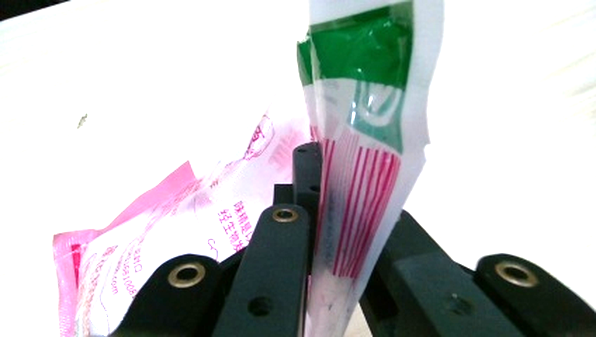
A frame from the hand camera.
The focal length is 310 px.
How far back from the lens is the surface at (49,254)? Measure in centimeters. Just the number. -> 18.3
